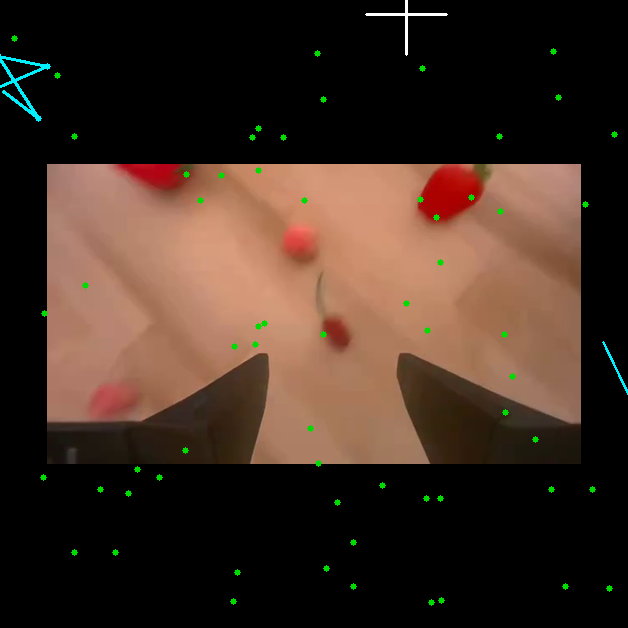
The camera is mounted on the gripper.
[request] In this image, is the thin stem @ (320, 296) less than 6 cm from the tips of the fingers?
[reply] No.
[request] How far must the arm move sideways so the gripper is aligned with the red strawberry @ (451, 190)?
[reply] 9.0 cm right.
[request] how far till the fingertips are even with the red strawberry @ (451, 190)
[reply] 11.8 cm.
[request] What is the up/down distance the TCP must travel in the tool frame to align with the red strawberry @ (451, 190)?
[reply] 7.1 cm up.
